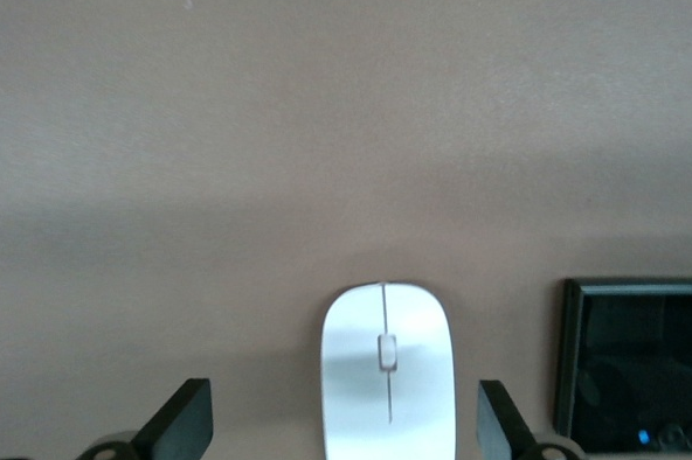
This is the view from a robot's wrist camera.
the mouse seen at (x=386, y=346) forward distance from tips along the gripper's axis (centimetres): 2
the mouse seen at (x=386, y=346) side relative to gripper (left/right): right
